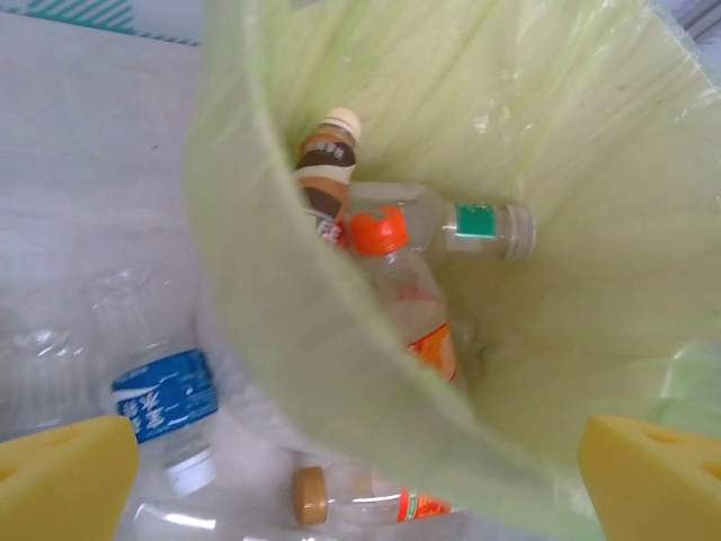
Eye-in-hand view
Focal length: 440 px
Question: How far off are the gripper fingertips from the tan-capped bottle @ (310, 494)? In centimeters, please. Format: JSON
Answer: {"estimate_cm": 26.3}

